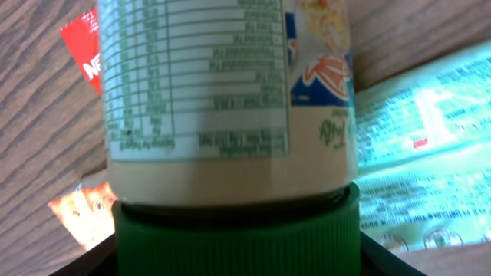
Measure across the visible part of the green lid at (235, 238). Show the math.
Physical size ≈ 6.2 cm
Edges: (118, 248), (358, 229)
Size in the image = √((358 - 118)² + (248 - 229)²) = 241 px
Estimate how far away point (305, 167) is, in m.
0.061
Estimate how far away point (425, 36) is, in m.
0.099
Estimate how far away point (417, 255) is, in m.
0.145
